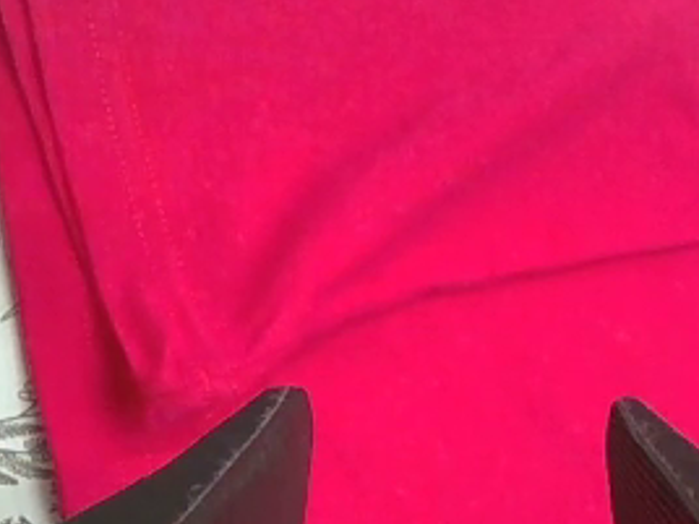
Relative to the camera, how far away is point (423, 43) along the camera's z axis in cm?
29.3

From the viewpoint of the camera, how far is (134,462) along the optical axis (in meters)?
0.252

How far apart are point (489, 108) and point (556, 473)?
0.109 meters

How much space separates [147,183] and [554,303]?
0.124m

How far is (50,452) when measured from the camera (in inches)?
9.71

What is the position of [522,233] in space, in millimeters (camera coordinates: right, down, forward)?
(51, -8, 297)

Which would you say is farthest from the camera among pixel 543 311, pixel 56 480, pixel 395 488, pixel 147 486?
pixel 543 311

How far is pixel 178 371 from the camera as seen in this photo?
0.798ft

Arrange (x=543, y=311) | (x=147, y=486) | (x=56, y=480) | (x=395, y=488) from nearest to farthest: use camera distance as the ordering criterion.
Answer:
(x=147, y=486) < (x=56, y=480) < (x=395, y=488) < (x=543, y=311)

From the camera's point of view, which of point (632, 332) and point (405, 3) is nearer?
point (405, 3)

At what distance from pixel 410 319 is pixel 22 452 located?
0.105 m

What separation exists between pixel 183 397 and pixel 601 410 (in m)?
0.133

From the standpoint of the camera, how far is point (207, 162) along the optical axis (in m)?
0.265

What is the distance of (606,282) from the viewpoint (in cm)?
31.2

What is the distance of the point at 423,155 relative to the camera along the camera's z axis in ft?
0.941

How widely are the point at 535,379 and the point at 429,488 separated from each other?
4.7 centimetres

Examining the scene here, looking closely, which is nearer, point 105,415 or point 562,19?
point 105,415

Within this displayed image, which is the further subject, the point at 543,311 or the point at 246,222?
the point at 543,311

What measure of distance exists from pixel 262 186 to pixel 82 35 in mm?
56

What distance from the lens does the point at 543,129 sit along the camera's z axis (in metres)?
0.304

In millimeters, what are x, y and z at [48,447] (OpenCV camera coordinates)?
(-70, 44, 247)

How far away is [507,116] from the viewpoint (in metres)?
0.299

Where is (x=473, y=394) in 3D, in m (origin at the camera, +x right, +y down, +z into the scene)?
(0.036, 0.038, 0.291)
